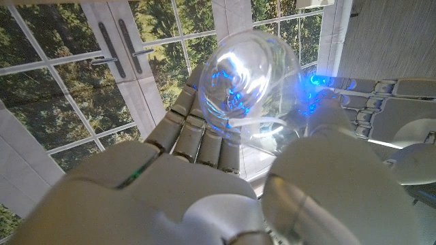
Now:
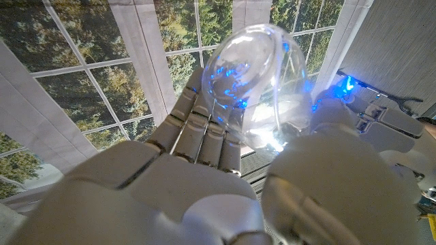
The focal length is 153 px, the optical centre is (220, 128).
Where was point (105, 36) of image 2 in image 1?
[113, 108]
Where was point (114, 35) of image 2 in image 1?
[120, 105]
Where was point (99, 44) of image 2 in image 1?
[107, 116]
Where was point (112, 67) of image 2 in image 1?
[119, 133]
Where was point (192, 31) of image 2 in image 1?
hidden
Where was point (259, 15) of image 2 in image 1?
hidden
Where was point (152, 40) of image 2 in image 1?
[154, 104]
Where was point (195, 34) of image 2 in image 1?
hidden
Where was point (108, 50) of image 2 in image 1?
[115, 119]
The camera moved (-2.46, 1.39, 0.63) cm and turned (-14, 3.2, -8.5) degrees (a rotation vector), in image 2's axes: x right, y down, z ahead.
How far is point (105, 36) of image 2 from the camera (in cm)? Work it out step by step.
In image 1: (113, 108)
Lens distortion: small, but non-square pixels can throw off triangulation
Depth ~ 39.9 cm
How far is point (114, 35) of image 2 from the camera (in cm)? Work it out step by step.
In image 1: (120, 105)
Lens distortion: small, but non-square pixels can throw off triangulation
Depth ~ 40.4 cm
